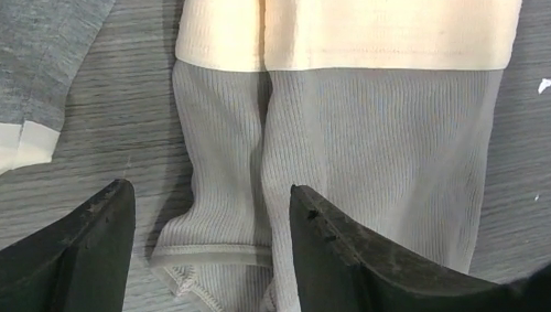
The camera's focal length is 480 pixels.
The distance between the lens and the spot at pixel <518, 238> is 286mm.
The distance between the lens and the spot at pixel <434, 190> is 238mm.
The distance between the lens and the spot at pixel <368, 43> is 197mm.
